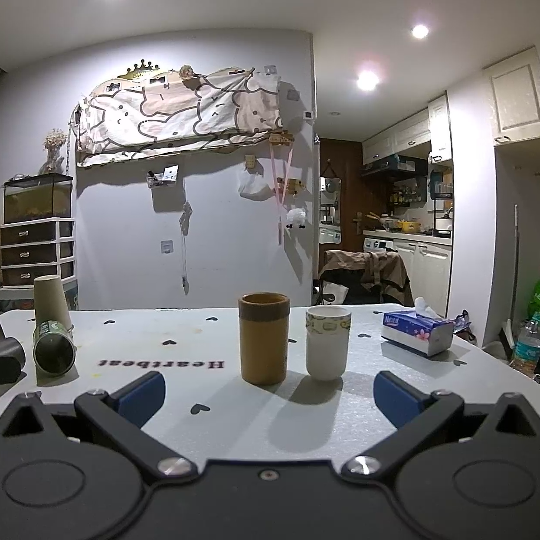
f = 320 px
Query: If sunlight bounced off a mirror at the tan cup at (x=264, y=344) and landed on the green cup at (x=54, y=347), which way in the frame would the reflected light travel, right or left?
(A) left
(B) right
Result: (A)
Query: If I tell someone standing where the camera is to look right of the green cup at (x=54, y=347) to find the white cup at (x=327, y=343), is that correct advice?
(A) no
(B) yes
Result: (B)
